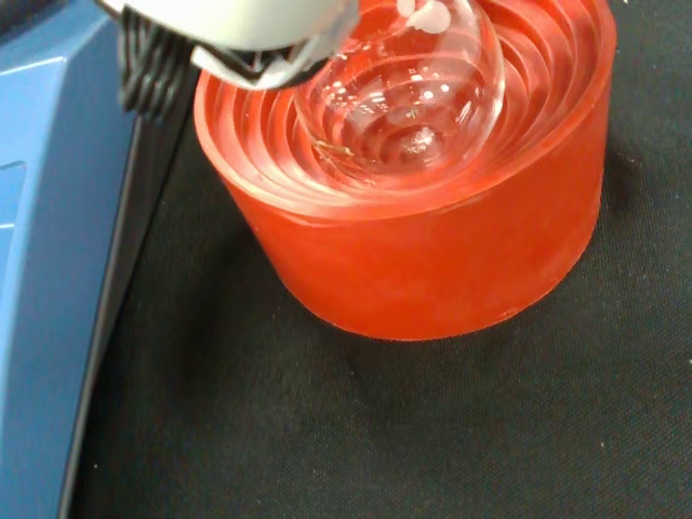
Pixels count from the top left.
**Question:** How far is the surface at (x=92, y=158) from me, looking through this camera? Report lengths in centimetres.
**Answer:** Depth: 15.4 centimetres.

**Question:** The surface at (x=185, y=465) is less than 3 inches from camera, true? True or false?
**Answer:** False

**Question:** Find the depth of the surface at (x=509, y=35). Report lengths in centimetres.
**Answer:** The camera is 15.9 centimetres from the surface at (x=509, y=35).

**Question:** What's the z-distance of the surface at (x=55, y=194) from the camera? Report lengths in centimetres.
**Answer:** I'd estimate 14.2 centimetres.

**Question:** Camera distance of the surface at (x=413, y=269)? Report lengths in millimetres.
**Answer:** Depth: 134 millimetres.

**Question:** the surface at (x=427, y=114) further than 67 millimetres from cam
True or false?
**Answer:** True

